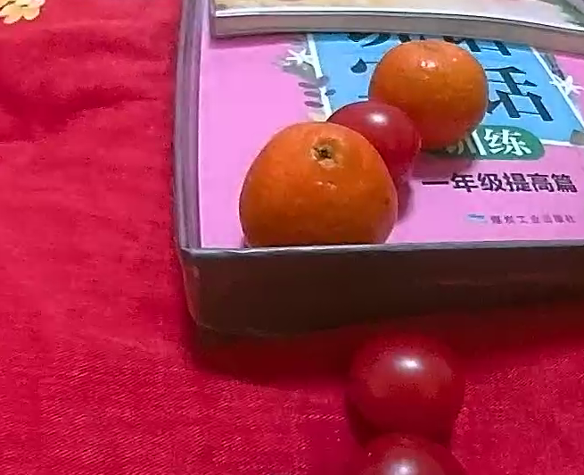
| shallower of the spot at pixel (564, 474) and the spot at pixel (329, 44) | the spot at pixel (564, 474) |
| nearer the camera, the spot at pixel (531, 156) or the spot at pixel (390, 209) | the spot at pixel (390, 209) |
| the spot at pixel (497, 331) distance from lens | 5.9 inches |
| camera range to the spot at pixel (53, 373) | 5.2 inches |
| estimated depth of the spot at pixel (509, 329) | 5.9 inches |
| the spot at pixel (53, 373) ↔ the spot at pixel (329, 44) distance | 6.8 inches |
